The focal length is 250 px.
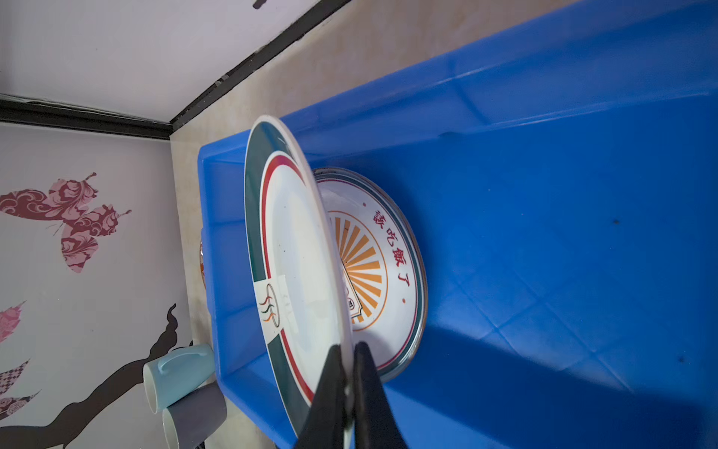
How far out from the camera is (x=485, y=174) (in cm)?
17.9

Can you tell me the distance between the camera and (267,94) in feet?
1.090

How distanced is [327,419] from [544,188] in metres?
0.173

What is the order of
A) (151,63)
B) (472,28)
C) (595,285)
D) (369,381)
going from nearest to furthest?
(369,381)
(595,285)
(472,28)
(151,63)

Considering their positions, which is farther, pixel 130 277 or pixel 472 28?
pixel 130 277

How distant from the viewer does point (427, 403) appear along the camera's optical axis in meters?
0.222

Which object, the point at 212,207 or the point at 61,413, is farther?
the point at 61,413

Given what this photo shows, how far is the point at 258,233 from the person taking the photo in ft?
0.660

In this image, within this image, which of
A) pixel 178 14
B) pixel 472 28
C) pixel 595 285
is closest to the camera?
pixel 595 285

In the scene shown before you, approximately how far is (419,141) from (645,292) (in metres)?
0.157

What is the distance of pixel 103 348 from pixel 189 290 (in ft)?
0.611

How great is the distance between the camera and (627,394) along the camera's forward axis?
0.143 metres

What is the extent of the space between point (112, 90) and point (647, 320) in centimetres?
72.0

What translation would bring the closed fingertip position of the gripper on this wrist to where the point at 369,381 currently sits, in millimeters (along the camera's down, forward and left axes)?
(-5, -21, -7)

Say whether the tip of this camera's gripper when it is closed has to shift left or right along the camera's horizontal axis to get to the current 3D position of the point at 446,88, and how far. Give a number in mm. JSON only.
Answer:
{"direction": "right", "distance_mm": 43}

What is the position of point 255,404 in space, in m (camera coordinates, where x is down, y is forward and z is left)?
(0.169, 0.239, 0.089)

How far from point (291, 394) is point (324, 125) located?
17.9 cm

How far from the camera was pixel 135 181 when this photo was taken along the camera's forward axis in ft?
1.893

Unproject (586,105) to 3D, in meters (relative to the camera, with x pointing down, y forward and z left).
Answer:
(-0.057, 0.141, -0.133)

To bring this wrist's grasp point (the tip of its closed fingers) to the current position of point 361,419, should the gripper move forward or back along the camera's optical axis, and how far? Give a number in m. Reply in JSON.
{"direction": "back", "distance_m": 0.032}

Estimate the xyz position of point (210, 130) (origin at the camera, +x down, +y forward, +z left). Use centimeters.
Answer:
(-13.8, 44.3, 24.5)

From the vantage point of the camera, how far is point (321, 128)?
0.549 ft

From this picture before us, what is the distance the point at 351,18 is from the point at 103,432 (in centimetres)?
84.6

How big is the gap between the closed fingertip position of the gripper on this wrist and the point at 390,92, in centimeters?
11.0

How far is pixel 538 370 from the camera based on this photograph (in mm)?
168

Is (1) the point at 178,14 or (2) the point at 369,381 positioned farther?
(1) the point at 178,14

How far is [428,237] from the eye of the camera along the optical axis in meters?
0.209
